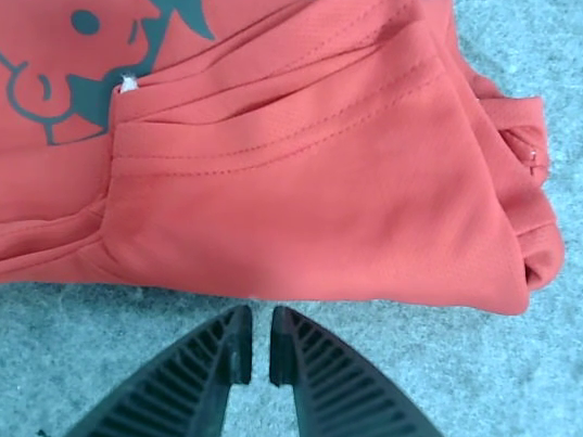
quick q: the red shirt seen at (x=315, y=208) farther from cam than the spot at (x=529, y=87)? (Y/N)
N

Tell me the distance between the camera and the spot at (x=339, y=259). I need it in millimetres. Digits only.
139

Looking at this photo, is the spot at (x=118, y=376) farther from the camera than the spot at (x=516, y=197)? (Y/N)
Y

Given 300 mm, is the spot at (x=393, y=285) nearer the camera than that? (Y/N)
Y

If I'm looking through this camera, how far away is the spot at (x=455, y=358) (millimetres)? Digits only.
163

